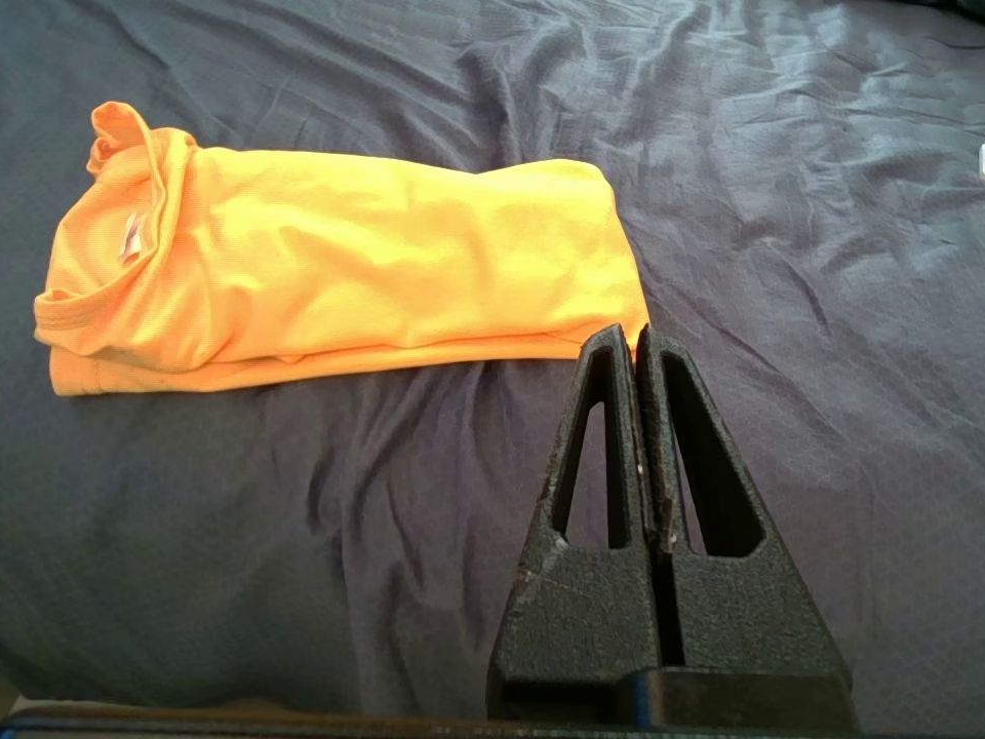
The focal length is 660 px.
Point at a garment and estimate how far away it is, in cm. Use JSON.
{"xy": [345, 271], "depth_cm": 32.4}
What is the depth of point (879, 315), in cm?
39.0
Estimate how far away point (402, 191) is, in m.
0.350
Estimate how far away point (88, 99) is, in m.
0.474
